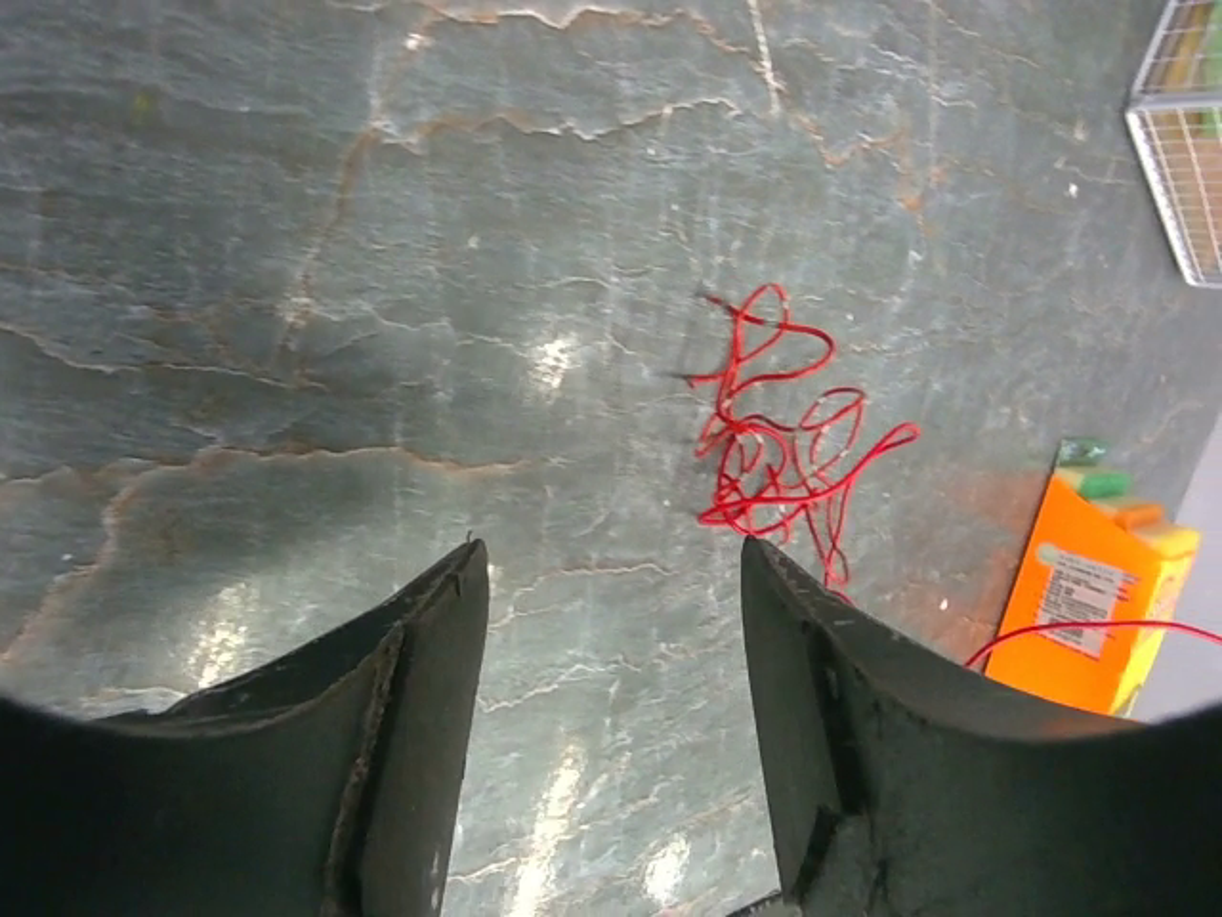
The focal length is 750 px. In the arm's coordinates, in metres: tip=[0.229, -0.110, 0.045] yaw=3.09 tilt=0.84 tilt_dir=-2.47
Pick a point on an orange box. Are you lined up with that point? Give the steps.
Orange box: at (1089, 572)
Going straight down, the gripper lands at: (504, 498)
Gap right in the image: about 0.342 m
Gap up in the image: about -0.129 m
Image right, in the arm's axes = (cos(yaw), sin(yaw)) = (cos(3.09), sin(3.09)) = (-0.999, 0.052)
Image up, in the arm's axes = (-sin(yaw), cos(yaw)) = (-0.052, -0.999)
Move = gap right * image right + gap up * image up = 0.342 * (-0.999, 0.052) + (-0.129) * (-0.052, -0.999) = (-0.335, 0.147) m
Target = tip + move = (0.229, -0.110) + (-0.335, 0.147) = (-0.106, 0.037) m
Length of the move = sqrt((-0.335)^2 + 0.147^2) = 0.366 m
Lined up (within 0.02 m)? 0.366 >= 0.02, so no
